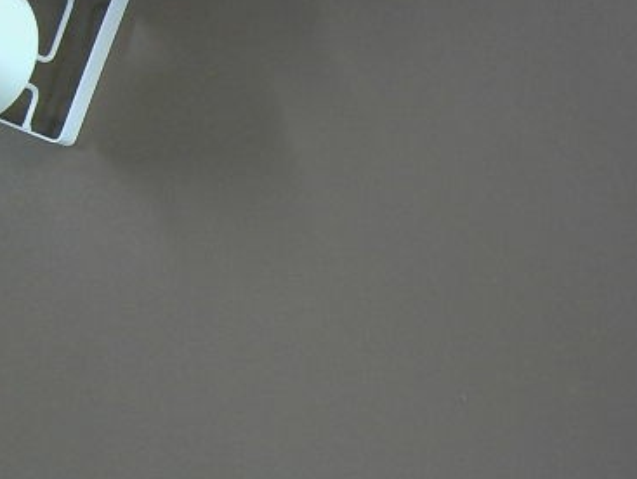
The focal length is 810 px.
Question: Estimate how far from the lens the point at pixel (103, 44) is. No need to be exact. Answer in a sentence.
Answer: I'd say 488 mm.

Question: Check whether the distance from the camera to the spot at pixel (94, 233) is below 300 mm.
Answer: no

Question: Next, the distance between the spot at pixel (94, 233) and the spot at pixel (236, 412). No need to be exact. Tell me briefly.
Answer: Somewhere around 135 mm.

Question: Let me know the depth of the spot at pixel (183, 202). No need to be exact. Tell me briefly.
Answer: Roughly 476 mm.

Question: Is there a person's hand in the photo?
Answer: No, no hand is visible.

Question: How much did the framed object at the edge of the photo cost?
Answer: The photo doesn't show its price, so I can't tell.

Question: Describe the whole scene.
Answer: A plain, dull grey-brown surface fills almost the entire view. In the top left corner, part of a pale white frame with thin bent bars and a rounded white shape is visible, cut off by the edge of the photo. The rest of the surface looks empty, with a soft shadow near the frame.

